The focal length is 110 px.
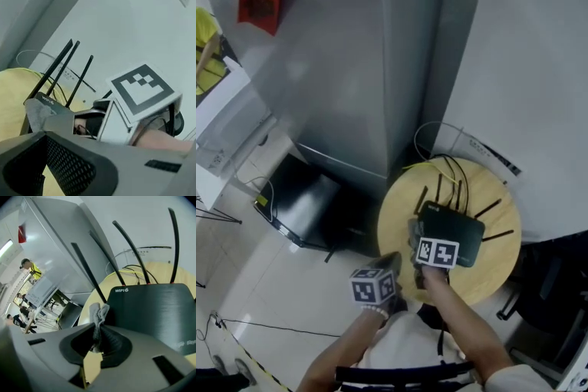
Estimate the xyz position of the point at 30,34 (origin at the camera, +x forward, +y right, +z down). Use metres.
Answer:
(0.618, -0.451, -0.458)

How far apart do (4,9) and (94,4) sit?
46.9 cm

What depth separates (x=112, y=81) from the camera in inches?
5.73

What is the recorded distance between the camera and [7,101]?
21.9 cm

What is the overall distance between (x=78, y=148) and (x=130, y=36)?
2.204 feet

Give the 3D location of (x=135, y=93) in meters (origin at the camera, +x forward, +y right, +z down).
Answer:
(0.130, 0.040, -0.004)

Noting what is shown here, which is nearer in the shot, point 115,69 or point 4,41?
point 4,41

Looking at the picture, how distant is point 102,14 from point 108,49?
0.19 m

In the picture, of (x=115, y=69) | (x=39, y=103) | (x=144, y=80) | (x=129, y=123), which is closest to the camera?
(x=129, y=123)

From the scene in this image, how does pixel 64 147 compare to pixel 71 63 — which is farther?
pixel 71 63

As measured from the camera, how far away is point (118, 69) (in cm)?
67.6

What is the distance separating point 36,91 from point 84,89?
42.6 centimetres

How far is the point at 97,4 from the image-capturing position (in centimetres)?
48.6

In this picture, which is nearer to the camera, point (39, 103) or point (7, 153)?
point (7, 153)

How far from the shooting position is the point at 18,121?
0.22 metres

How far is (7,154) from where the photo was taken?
5.2 cm

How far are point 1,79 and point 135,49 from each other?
678 millimetres

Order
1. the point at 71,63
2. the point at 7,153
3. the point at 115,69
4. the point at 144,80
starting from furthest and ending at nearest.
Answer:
the point at 115,69 → the point at 71,63 → the point at 144,80 → the point at 7,153

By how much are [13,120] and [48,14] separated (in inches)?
29.71

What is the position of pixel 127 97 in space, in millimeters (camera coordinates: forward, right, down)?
(130, 32, 0)

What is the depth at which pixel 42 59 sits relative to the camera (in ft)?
1.80

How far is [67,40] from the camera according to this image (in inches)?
21.06

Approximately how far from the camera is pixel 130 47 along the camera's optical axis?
24.81 inches
